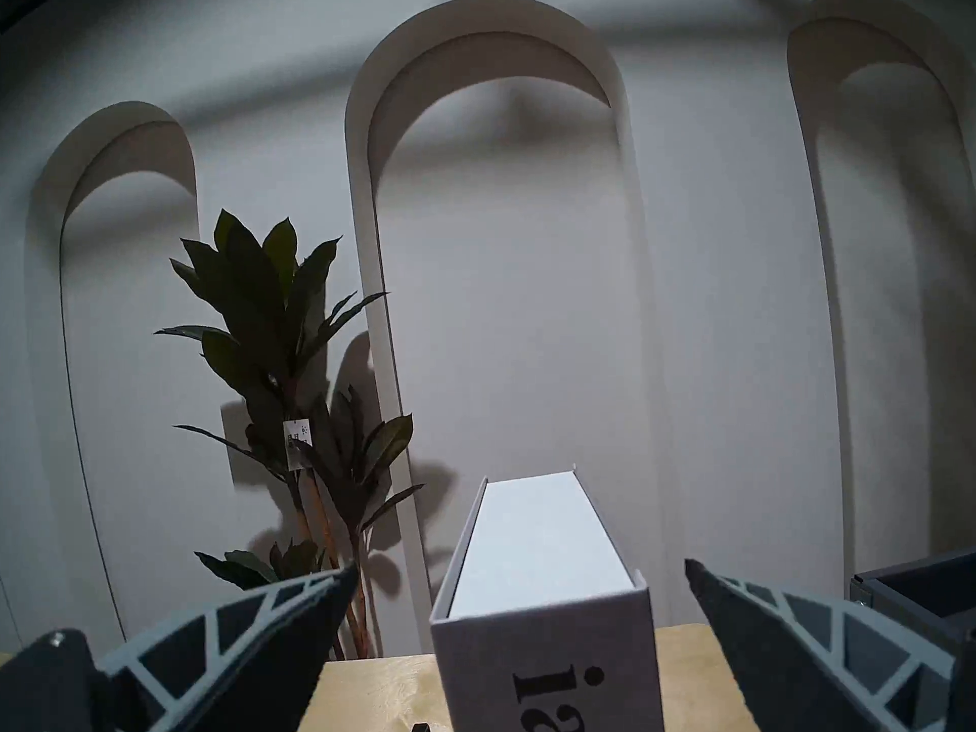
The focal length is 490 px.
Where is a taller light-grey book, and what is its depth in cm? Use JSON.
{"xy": [540, 622], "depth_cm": 10.0}
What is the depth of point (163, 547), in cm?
164.6
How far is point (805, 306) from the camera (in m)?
1.320
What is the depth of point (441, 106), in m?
1.465
